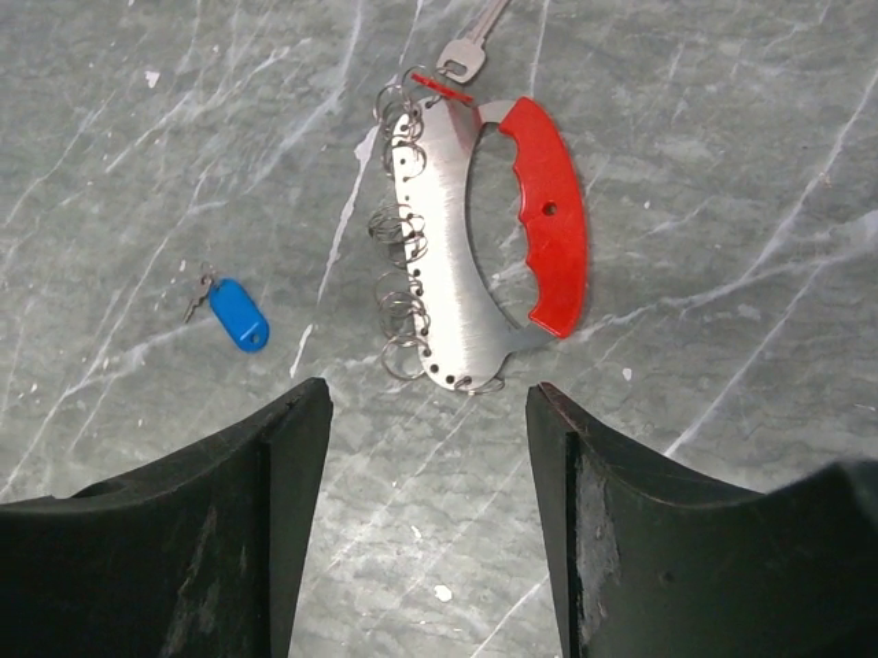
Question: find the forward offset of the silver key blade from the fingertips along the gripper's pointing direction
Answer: 201 mm

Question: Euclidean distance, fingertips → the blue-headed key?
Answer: 191 mm

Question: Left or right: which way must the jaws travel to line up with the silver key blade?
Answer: right

